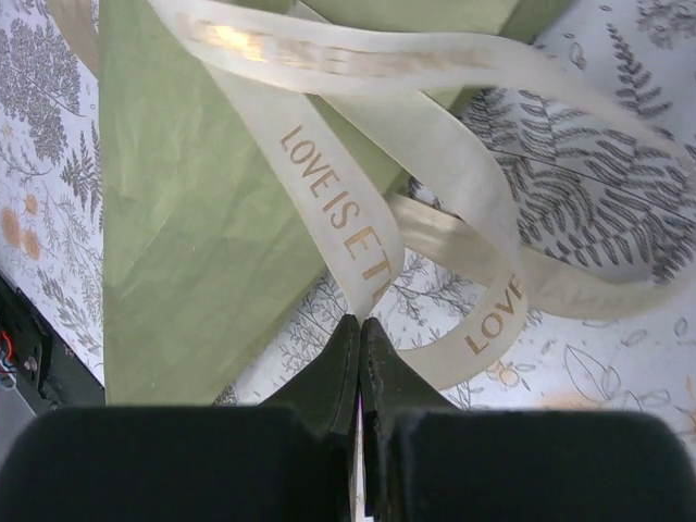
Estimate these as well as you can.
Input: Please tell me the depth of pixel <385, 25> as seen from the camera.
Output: About 0.18 meters
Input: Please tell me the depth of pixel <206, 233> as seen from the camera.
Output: About 0.23 meters
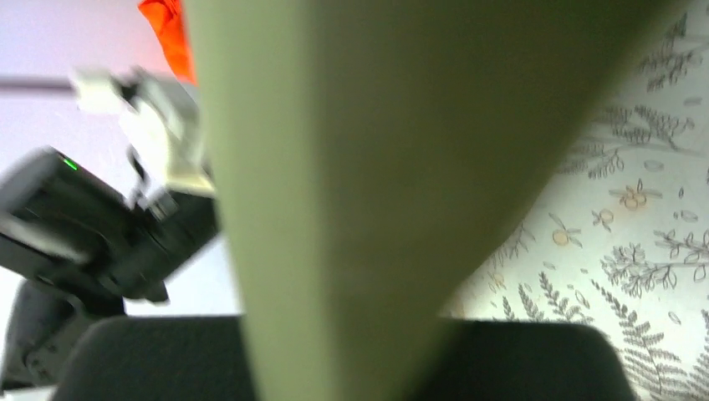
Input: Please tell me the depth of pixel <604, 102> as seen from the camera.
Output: About 0.16 meters
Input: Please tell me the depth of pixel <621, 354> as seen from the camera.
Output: About 0.18 meters
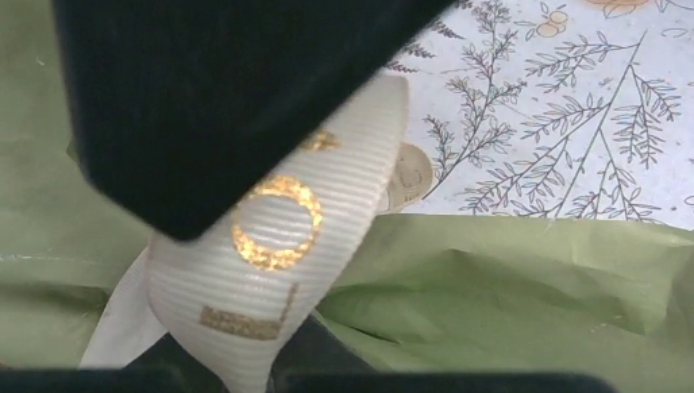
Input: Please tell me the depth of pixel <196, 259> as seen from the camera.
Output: About 0.07 meters
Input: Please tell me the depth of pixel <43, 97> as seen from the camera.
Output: About 0.16 meters
